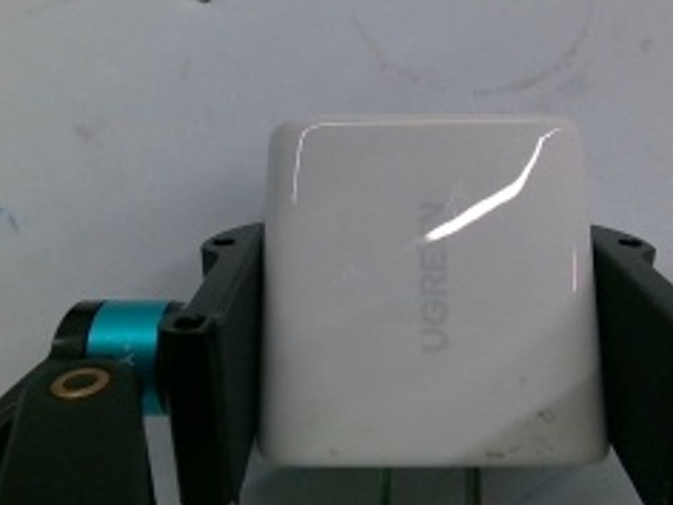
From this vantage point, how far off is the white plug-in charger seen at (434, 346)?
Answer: 7.2 cm
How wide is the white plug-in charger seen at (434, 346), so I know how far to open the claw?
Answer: 4.0 cm
